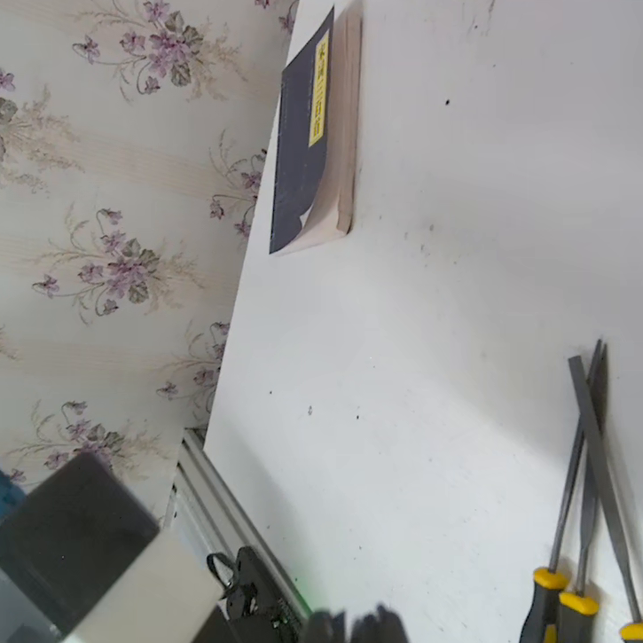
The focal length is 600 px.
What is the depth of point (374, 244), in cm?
47.1
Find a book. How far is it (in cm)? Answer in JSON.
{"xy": [321, 75], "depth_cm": 52.4}
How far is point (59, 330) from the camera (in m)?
0.654
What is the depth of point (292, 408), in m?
0.544
